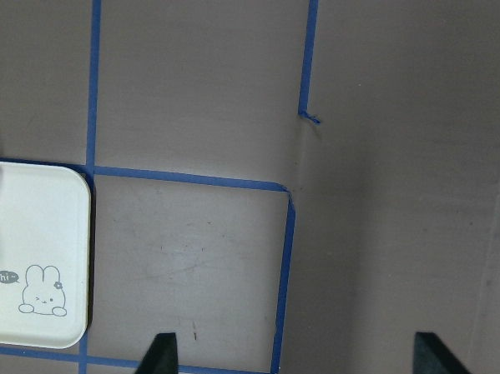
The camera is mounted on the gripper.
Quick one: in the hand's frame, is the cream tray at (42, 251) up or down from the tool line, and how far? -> 0.035 meters down
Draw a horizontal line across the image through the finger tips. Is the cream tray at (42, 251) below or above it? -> above
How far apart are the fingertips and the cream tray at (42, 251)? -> 0.420 meters
